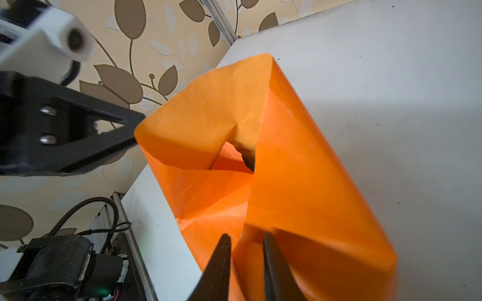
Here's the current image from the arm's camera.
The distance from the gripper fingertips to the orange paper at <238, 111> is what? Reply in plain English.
Looks like 8.8 cm.

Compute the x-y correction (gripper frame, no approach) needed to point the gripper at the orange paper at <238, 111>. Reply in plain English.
Move the gripper 0.5 cm to the left and 5.0 cm up.

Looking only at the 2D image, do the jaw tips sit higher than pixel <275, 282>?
Yes.

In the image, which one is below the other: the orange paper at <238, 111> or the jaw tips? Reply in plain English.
The jaw tips appear below the orange paper at <238, 111> in the image.

